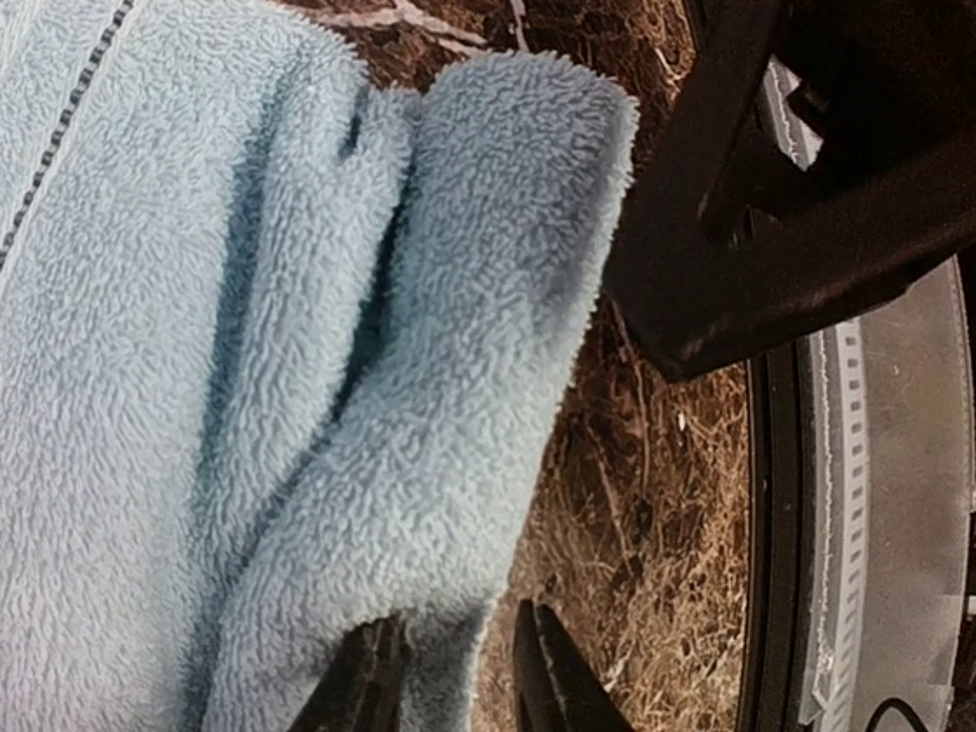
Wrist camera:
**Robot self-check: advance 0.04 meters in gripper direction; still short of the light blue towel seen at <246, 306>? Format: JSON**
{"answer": false}

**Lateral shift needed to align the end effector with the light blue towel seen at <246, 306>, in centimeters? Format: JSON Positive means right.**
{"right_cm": -3.3}

